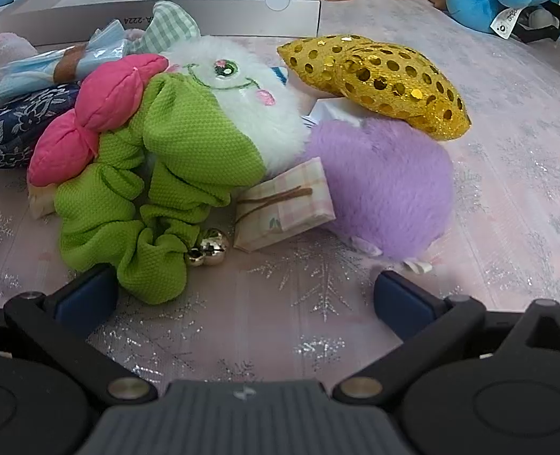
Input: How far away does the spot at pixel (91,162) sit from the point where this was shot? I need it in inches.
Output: 5.6 in
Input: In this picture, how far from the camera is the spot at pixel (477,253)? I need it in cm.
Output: 17.9 cm
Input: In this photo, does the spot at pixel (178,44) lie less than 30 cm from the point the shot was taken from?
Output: yep
